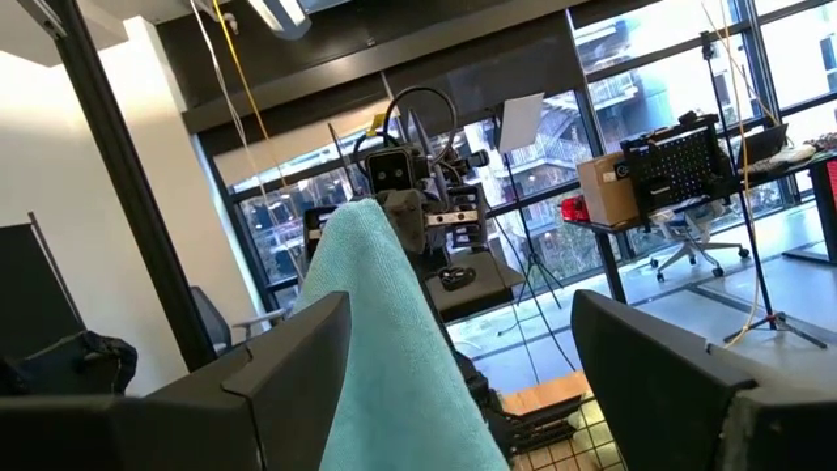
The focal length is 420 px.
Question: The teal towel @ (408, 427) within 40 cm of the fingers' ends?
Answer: yes

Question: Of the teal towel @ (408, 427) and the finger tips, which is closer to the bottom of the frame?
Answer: the teal towel @ (408, 427)

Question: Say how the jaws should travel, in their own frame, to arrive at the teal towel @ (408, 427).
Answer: left 2.2 cm; down 14.4 cm; forward 10.4 cm

